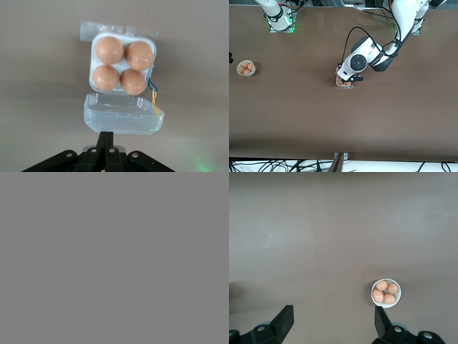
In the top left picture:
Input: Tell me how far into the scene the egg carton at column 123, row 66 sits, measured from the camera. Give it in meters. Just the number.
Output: 0.229
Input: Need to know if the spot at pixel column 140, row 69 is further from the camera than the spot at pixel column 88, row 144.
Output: No.
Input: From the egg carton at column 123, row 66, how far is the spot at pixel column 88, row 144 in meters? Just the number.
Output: 0.249
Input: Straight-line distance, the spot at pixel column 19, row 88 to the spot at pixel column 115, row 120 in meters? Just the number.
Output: 0.200
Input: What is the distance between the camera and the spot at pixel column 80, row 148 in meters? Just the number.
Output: 0.376
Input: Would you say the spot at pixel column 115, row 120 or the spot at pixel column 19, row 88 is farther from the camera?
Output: spot at pixel column 19, row 88
